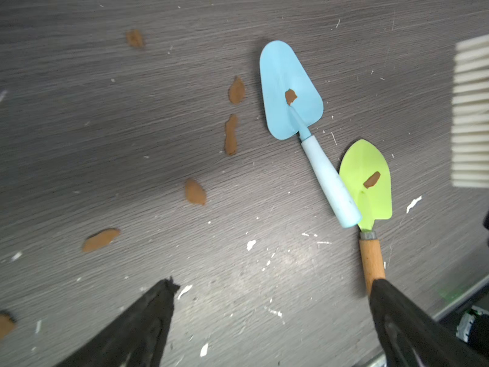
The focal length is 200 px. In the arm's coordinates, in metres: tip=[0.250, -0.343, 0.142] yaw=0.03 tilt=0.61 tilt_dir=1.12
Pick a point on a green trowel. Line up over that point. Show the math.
Green trowel: at (358, 165)
Going straight down, the gripper lands at: (232, 237)
Gap right in the image ≈ 0.152 m
Gap up in the image ≈ 0.072 m
Image right, in the arm's axes = (cos(yaw), sin(yaw)) = (cos(0.03), sin(0.03)) = (1.000, 0.030)
Image up, in the arm's axes = (-sin(yaw), cos(yaw)) = (-0.030, 1.000)
Move = gap right × image right + gap up × image up = 0.152 × (1.000, 0.030) + 0.072 × (-0.030, 1.000) = (0.150, 0.077) m
New position = tip + move = (0.250, -0.343) + (0.150, 0.077) = (0.400, -0.266) m
Distance to move = √(0.150² + 0.077²) = 0.169 m
Lined up to begin with (within 0.02 m)? 0.169 ≥ 0.02, so no
